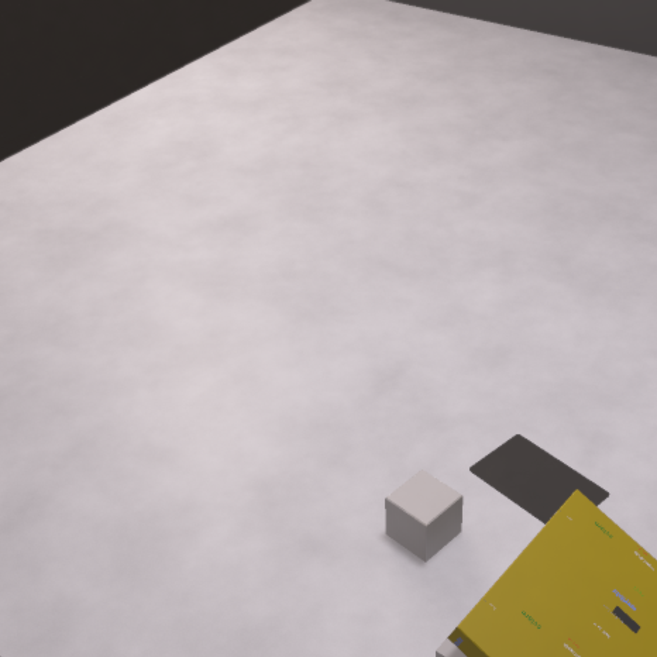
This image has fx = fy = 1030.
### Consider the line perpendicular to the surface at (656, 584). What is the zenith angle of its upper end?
~23°

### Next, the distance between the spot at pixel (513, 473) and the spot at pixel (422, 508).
~100 mm

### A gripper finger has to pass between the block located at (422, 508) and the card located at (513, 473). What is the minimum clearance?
~45 mm

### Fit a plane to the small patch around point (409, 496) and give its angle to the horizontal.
~0°

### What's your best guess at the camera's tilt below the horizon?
~37°

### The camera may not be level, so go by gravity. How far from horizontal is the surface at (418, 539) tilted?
~90°

